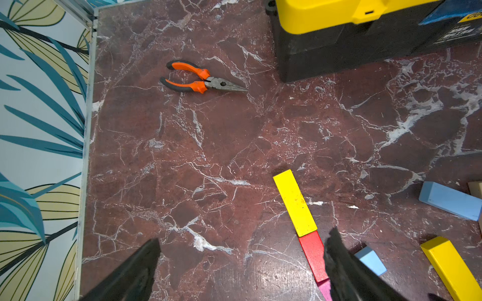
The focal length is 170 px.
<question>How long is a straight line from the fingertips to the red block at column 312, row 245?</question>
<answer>19.8 centimetres.</answer>
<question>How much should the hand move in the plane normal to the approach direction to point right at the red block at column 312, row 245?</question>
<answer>Right by 10.3 centimetres and down by 13.8 centimetres.</answer>
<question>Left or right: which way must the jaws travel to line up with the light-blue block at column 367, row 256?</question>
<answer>Right.</answer>
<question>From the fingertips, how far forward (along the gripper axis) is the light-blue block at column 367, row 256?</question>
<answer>8.4 centimetres.</answer>
